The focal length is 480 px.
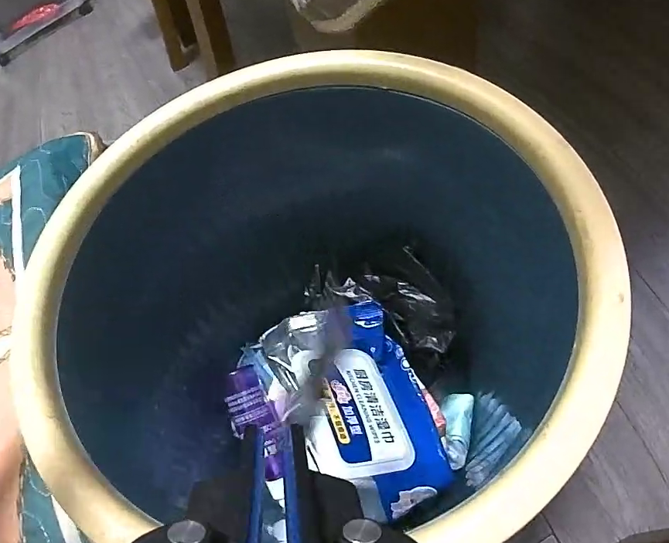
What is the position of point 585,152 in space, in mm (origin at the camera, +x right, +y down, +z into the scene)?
(323, -158, 538)

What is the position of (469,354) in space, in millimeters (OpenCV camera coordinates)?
(91, 54, 309)

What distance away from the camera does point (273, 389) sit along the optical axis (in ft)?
0.97

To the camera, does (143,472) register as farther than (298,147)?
No

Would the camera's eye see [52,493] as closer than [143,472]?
Yes

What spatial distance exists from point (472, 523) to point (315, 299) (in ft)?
0.78

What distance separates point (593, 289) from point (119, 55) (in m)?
1.05

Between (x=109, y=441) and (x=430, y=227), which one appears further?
(x=430, y=227)

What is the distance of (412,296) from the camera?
0.32 metres

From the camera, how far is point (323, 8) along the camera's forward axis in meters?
0.24

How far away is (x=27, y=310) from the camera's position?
0.18 m

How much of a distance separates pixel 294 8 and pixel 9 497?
0.32m

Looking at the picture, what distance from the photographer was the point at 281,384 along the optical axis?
29.6 centimetres

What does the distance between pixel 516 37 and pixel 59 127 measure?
33.19 inches

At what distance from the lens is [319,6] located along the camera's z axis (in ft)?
0.79

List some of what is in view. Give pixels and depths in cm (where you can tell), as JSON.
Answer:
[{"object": "blurred foil scrap", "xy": [318, 363], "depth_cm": 30.1}, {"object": "small purple bottle", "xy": [250, 402]}, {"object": "blue wipes pack", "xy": [372, 432], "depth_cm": 27.1}]

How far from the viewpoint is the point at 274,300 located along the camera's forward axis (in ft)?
1.14

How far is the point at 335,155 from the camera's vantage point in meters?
0.28
